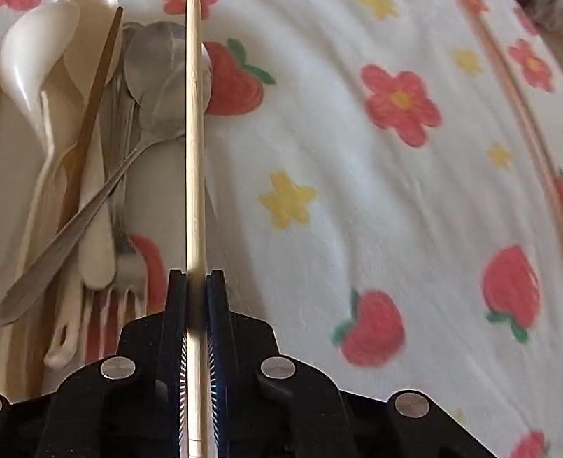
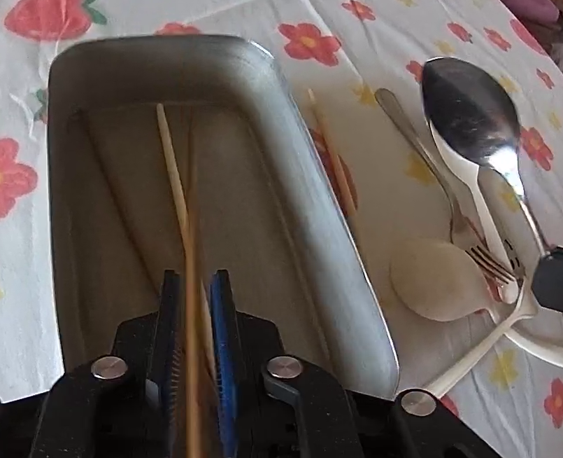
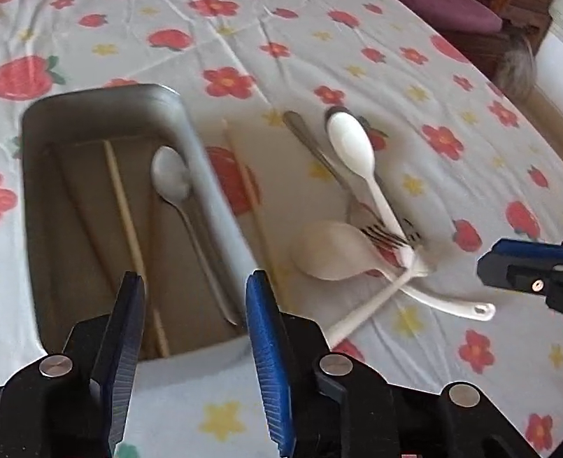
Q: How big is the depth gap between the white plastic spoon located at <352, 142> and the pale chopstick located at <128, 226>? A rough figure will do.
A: 9 centimeters.
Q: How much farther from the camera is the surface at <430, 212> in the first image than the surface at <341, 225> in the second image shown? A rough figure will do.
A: 3 centimeters.
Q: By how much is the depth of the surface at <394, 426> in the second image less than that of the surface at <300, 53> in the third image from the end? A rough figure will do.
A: 15 centimeters.
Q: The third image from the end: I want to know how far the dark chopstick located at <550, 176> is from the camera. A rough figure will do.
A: 26 centimeters.
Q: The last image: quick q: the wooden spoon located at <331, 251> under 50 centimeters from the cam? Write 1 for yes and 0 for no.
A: 1
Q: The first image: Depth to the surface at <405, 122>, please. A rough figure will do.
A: 23 centimeters.
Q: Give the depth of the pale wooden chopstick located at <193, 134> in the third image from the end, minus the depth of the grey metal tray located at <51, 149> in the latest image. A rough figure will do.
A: -16 centimeters.
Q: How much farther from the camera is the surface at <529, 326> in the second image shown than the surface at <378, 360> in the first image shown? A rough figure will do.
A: 8 centimeters.
